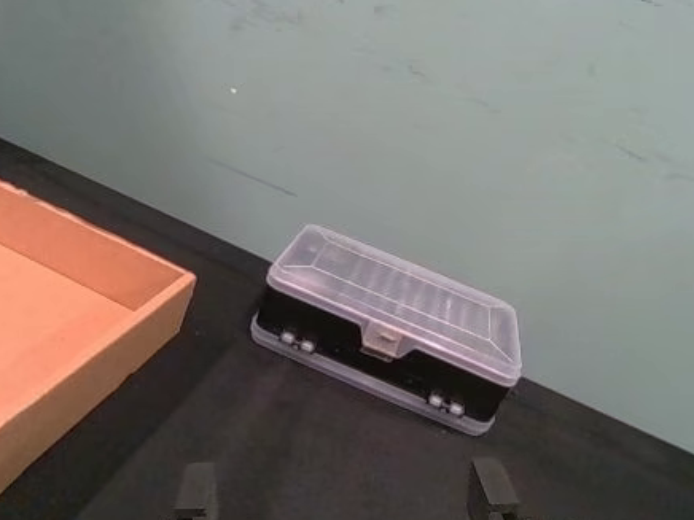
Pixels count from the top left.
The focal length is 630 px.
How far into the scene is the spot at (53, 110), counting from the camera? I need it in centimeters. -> 78.8 centimeters
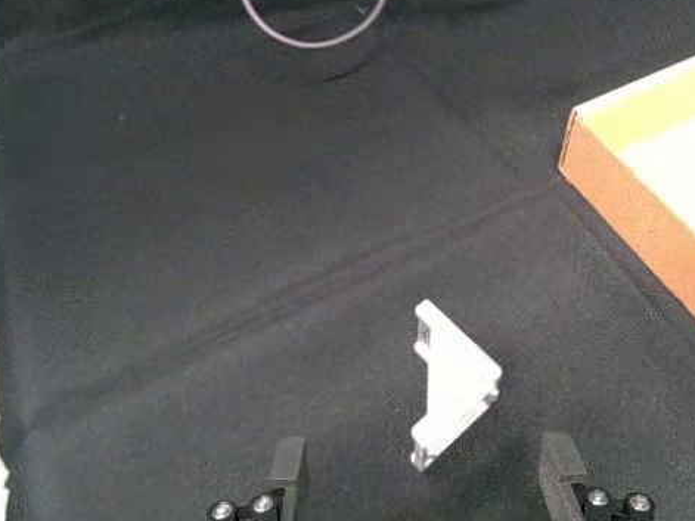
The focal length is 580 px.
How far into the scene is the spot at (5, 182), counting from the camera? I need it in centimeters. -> 32.2 centimeters
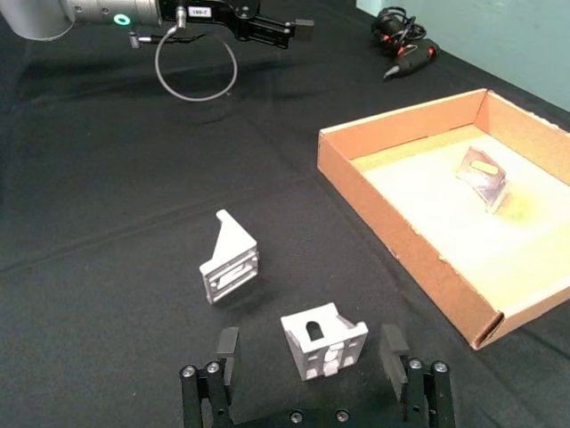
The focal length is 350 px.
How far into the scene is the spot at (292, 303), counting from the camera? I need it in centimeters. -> 23.2 centimeters
